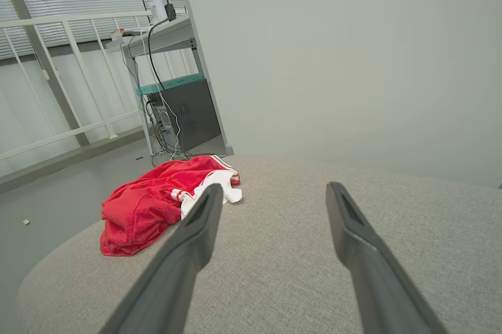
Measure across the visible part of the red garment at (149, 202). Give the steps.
True span: about 21.6 cm
Opposite edges: (100, 247), (202, 156)
Span in the image = sqrt((202 - 100)^2 + (247 - 156)^2) = 137 px
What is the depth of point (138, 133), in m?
2.494
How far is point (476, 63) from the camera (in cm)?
49.7
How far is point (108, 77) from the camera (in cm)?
218.5
